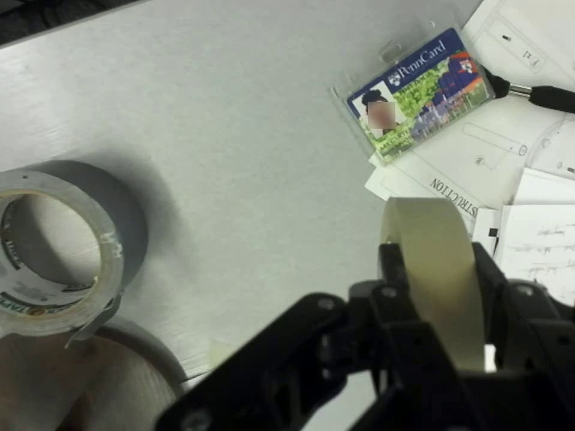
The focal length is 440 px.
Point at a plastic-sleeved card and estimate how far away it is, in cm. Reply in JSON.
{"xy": [432, 88], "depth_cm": 30.1}
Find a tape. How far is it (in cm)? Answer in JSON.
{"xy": [424, 226], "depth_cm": 17.1}
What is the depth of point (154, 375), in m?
0.327
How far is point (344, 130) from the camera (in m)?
0.312
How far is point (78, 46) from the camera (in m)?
0.278
